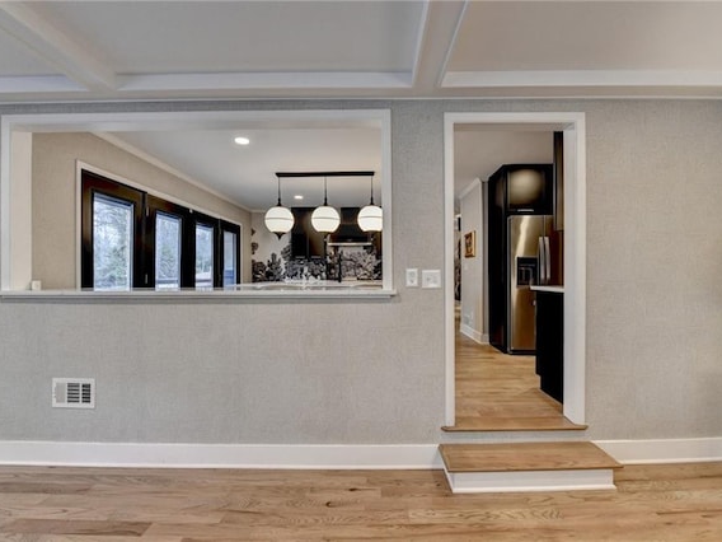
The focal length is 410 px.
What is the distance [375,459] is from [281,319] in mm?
1066

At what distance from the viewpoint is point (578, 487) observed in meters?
2.33

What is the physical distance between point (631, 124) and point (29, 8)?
331 cm

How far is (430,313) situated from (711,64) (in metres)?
2.18

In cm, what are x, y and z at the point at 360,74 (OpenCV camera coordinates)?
(0, -117, 247)

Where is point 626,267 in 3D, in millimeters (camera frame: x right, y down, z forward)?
(1701, -21, 2618)

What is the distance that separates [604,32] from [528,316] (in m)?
3.73

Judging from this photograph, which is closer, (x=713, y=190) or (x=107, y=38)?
(x=107, y=38)

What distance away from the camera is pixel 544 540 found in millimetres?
1908

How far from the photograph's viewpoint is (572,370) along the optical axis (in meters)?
2.64

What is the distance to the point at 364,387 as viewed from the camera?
2643mm

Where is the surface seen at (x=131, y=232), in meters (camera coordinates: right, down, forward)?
(-2.37, -0.40, 4.36)

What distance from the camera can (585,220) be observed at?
2611mm

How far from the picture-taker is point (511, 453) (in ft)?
8.14

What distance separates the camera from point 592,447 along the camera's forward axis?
2533 mm

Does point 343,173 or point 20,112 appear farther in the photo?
point 343,173

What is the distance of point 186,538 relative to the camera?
198cm

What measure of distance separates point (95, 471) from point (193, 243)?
3.75 meters

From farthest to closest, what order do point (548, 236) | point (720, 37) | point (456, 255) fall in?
point (456, 255), point (548, 236), point (720, 37)

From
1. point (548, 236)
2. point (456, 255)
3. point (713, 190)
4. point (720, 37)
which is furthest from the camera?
point (456, 255)

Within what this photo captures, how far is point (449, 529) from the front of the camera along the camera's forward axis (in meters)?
2.00

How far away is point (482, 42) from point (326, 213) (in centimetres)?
303

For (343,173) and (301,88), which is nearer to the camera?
(301,88)
